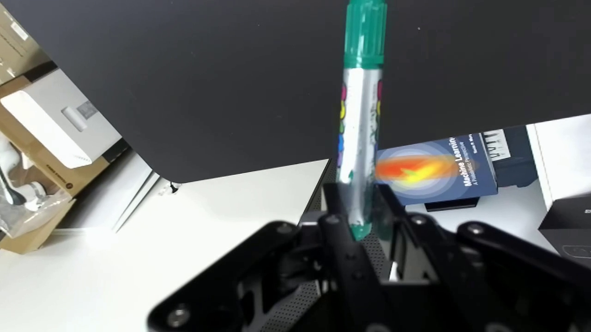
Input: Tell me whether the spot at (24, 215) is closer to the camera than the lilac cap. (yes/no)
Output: Not in the image.
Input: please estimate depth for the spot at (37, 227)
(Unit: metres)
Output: 1.74
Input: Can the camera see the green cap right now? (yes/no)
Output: Yes.
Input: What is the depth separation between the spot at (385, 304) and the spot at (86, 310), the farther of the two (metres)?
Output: 1.19
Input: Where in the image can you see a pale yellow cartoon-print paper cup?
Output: No pale yellow cartoon-print paper cup in this image.
